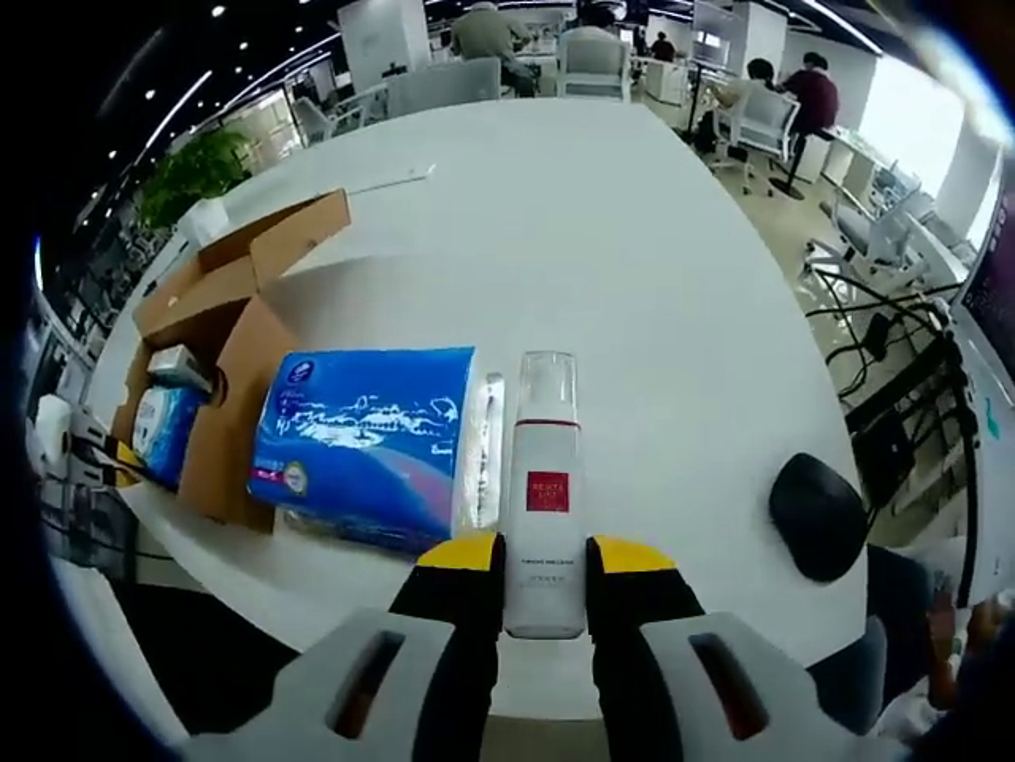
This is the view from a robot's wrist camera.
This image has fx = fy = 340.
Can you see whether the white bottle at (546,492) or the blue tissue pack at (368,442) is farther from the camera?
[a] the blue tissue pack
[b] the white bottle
[a] the blue tissue pack
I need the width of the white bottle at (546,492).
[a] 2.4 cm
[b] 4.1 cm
[a] 2.4 cm
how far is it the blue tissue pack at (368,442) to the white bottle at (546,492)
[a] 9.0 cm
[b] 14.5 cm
[a] 9.0 cm
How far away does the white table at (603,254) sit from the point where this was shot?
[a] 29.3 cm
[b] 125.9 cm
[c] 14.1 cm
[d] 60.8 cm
[a] 29.3 cm
